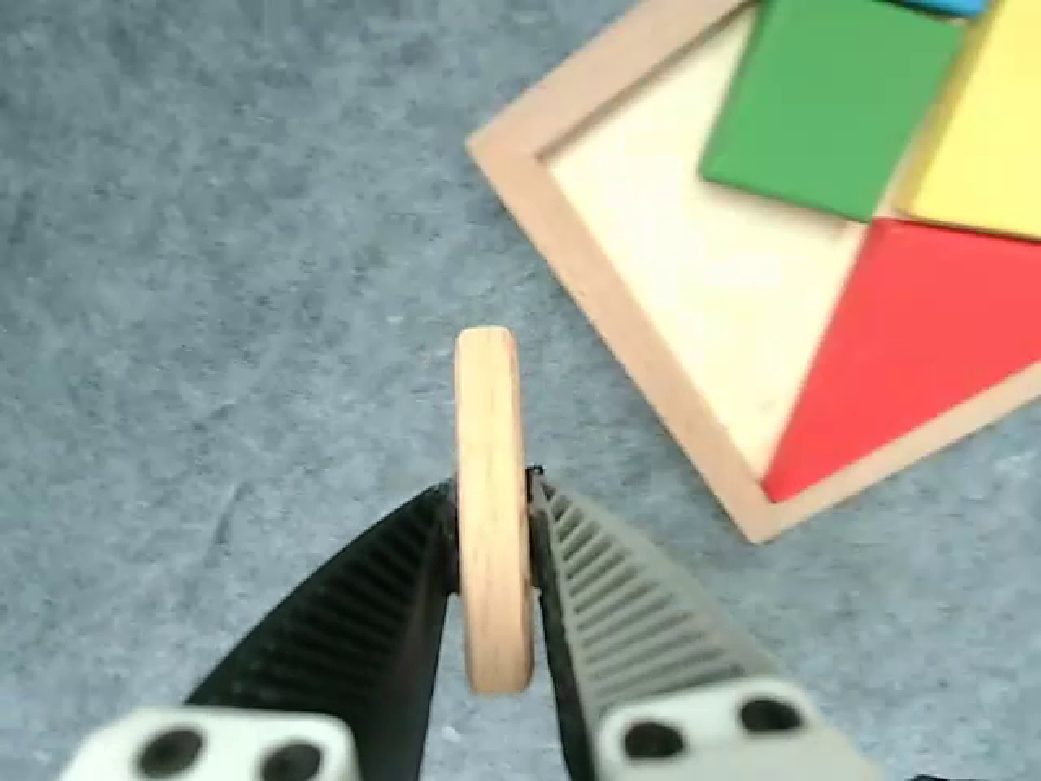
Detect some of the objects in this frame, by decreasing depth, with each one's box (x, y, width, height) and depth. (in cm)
1. wooden puzzle tray: [468, 0, 573, 542], 16.6 cm
2. red triangle block: [763, 220, 278, 281], 15.4 cm
3. yellow block: [898, 0, 143, 239], 13.8 cm
4. green block: [701, 0, 262, 221], 13.2 cm

